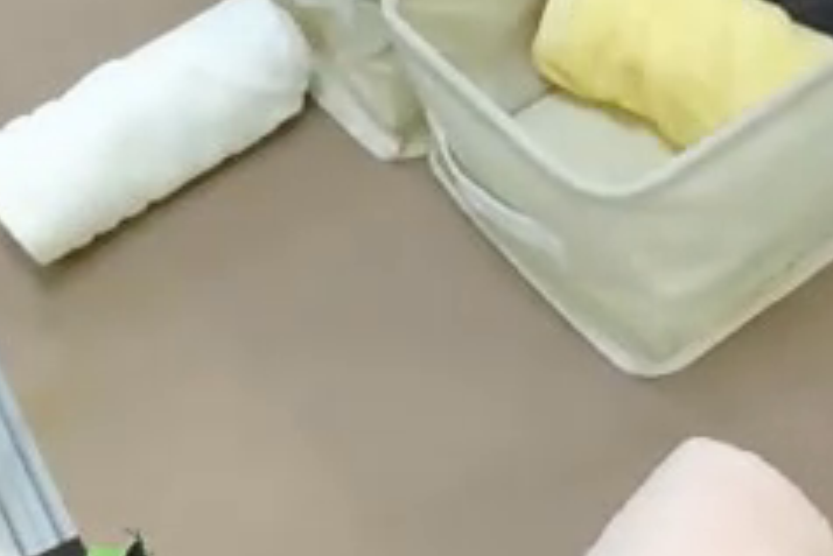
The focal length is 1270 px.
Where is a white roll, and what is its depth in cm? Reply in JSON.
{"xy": [173, 110], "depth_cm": 74.6}
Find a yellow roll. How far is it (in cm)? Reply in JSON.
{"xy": [645, 33], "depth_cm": 68.5}
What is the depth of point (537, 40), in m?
0.739
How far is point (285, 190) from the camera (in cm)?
77.0
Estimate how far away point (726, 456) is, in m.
0.513
